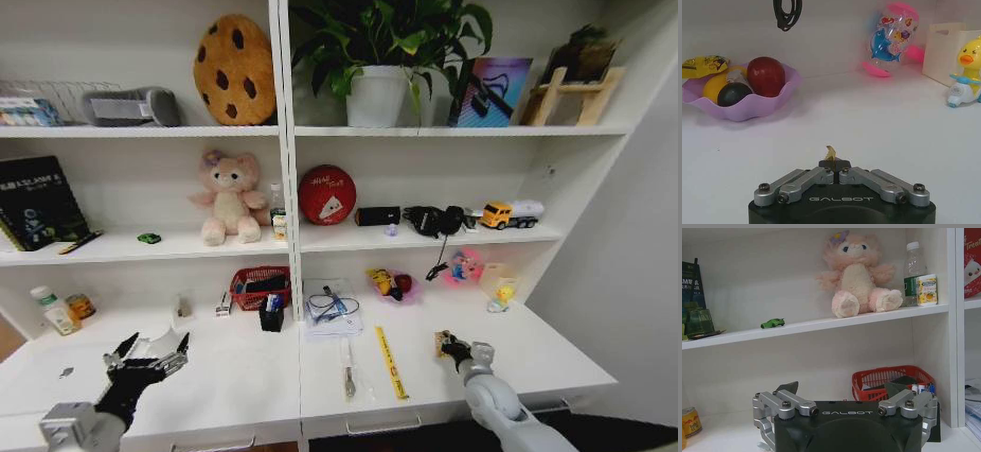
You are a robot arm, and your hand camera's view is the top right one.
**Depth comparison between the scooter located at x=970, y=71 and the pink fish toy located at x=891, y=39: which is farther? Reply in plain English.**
For the scooter located at x=970, y=71 versus the pink fish toy located at x=891, y=39, the deeper object is the pink fish toy.

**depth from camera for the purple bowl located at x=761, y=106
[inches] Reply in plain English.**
Looking through the camera, the purple bowl located at x=761, y=106 is about 15.1 in away.

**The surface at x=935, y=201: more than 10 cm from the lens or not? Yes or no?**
yes

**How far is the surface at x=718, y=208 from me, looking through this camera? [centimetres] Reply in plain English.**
Seen from the camera, the surface at x=718, y=208 lies at a depth of 24.3 cm.

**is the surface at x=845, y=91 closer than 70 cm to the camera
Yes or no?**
yes

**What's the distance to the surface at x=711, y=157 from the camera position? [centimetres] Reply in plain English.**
The surface at x=711, y=157 has a depth from the camera of 31.4 cm.

